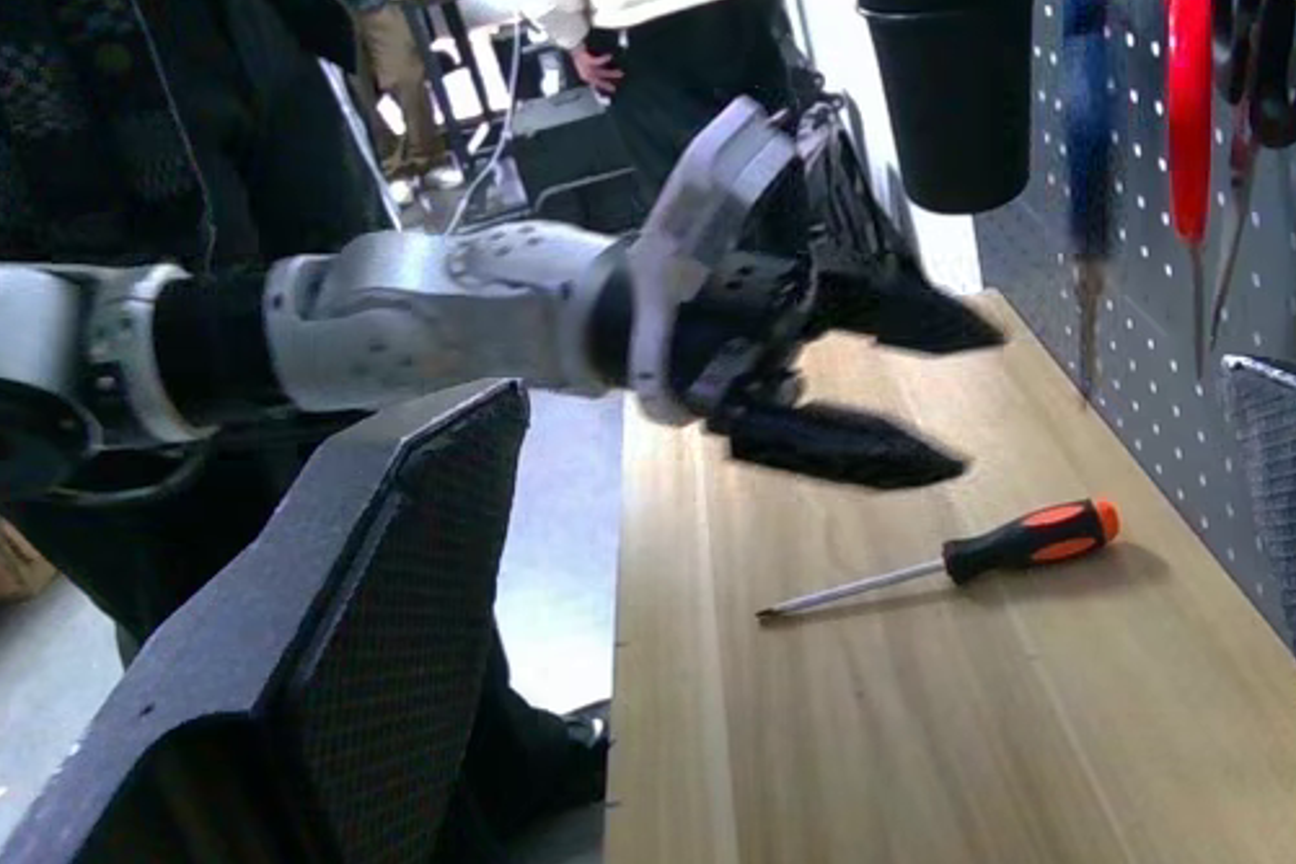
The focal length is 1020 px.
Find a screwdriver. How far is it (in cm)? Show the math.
Pixel: (1064, 531)
Edges: (764, 608), (1118, 519)
Size in pixels = √((1118 − 764)² + (608 − 519)²) = 365 px
Physical size ≈ 17.8 cm
Distance = focal length × physical size / size in pixels = 1020 × 17.8 / 365 = 49.7 cm
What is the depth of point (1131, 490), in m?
0.523
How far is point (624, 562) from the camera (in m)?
0.568
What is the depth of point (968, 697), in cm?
42.9
